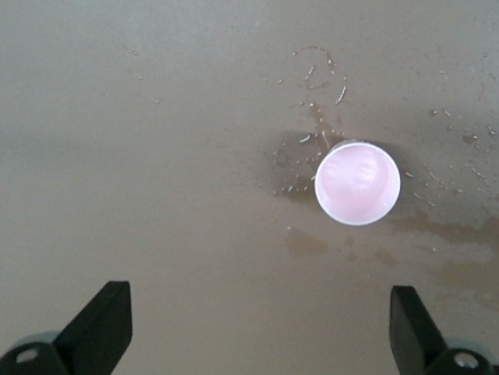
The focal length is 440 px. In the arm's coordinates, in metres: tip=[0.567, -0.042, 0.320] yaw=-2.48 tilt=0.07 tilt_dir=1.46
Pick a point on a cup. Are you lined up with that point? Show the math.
Cup: at (366, 165)
Spot straight below the gripper: (294, 159)
Error right in the picture: about 0.075 m
Error up in the picture: about -0.004 m
Picture right, in the arm's axes = (cos(yaw), sin(yaw)) = (cos(-2.48), sin(-2.48)) = (-0.789, -0.614)
Picture up, in the arm's axes = (-sin(yaw), cos(yaw)) = (0.614, -0.789)
Move = error right * picture right + error up * picture up = 0.075 * (-0.789, -0.614) + (-0.004) * (0.614, -0.789) = (-0.062, -0.043) m
New position = tip + move = (0.567, -0.042) + (-0.062, -0.043) = (0.505, -0.085) m
Distance to move = sqrt((-0.062)^2 + (-0.043)^2) = 0.075 m
Lined up (within 0.02 m)? 0.075 >= 0.02, so no
